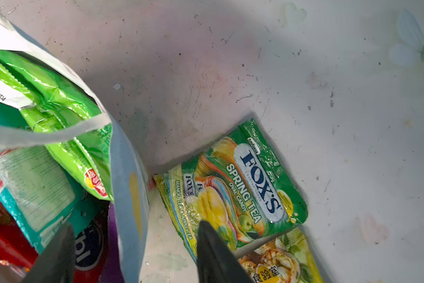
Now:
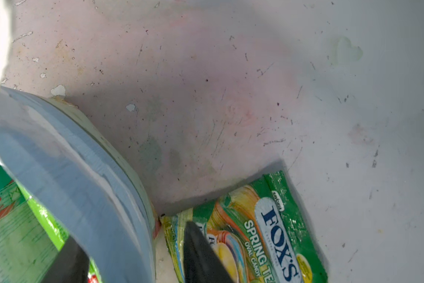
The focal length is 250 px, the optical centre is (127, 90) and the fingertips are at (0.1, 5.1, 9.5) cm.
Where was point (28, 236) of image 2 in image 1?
[37, 168]
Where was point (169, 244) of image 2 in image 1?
[164, 197]
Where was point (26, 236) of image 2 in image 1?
[35, 168]
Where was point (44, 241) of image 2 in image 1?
[51, 175]
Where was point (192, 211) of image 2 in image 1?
[181, 165]
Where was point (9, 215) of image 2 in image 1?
[20, 149]
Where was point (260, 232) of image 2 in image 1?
[242, 173]
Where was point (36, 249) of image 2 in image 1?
[44, 179]
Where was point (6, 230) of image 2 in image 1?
[19, 159]
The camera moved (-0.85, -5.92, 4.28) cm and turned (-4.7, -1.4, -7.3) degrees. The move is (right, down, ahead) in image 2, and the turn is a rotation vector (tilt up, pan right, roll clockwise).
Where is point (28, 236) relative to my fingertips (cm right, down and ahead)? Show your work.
Same point in image 1: (37, 168)
Lens distortion: small
Corrected for the turn = (37, 168) rotated by (4.7, 1.4, 7.3) degrees = (38, 134)
Parallax in y = 134 - 236 = -102 px
Pixels from centre = 134 - 90 = 44 px
Depth = (focal length * move down - pixels from centre * move ahead) / parallax = (250 * (-5.92) - 44 * 4.28) / (-102) = (-1480 - 188.32) / (-102) = -1668.32 / (-102) = 16.4 cm
Right of the camera ≈ -6.5 cm
Down from the camera ≈ 8.9 cm
Offset = (right, down, depth) - fingertips = (-6.5, 8.9, 16.4) - (0.1, 5.1, 9.5) = (-6.6, 3.8, 6.9) cm
Between the fingers? no
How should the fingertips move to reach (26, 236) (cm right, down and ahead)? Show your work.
Same point in image 1: (35, 168)
Lens distortion: small
Corrected for the turn = (35, 168) rotated by (4.7, 1.4, 7.3) degrees = (36, 134)
Parallax in y = 134 - 236 = -102 px
Pixels from centre = 134 - 90 = 44 px
Depth = (focal length * move down - pixels from centre * move ahead) / parallax = (250 * (-5.92) - 44 * 4.28) / (-102) = (-1480 - 188.32) / (-102) = -1668.32 / (-102) = 16.4 cm
Right of the camera ≈ -6.7 cm
Down from the camera ≈ 8.9 cm
Offset = (right, down, depth) - fingertips = (-6.7, 8.9, 16.4) - (0.1, 5.1, 9.5) = (-6.8, 3.8, 6.9) cm
Between the fingers? no
